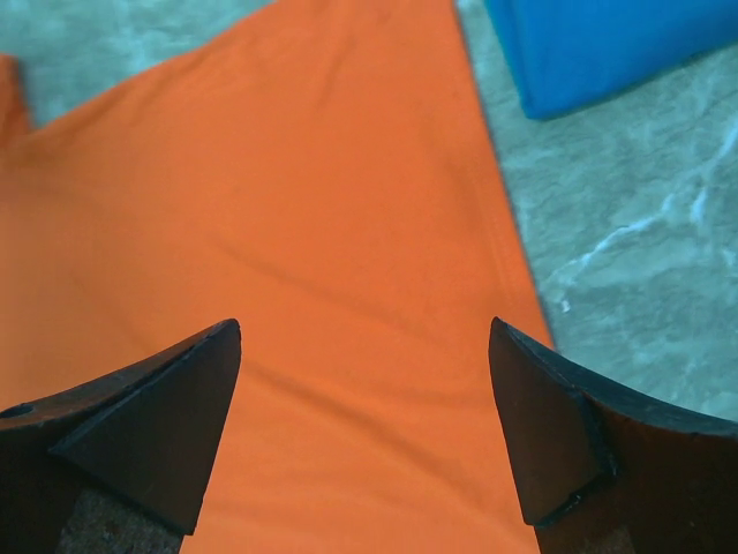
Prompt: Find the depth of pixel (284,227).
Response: about 0.337 m

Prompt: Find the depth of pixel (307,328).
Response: about 0.336 m

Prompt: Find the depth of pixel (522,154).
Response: about 0.283 m

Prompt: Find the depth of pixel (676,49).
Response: about 0.241 m

